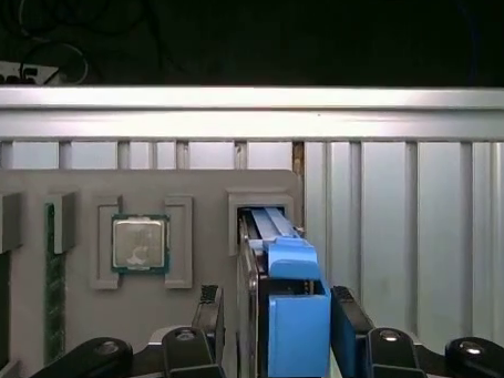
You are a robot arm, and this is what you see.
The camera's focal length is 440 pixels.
**Question:** For the white power strip at pixel x=11, y=67 and the ribbed aluminium worktop at pixel x=453, y=230, which is farther from the camera?
**Answer:** The white power strip

**Question:** Please report the distance between the lens and the processor chip at pixel x=140, y=245. Answer in m.
**Answer:** 0.277 m

**Question:** If I drew a straight line from the green memory module at pixel x=55, y=296 to the grey fixture tray at pixel x=199, y=196, how long would it be, in m?
**Answer:** 0.109 m

**Question:** What would you say the width of the processor chip at pixel x=140, y=245 is, in m?
**Answer:** 0.034 m

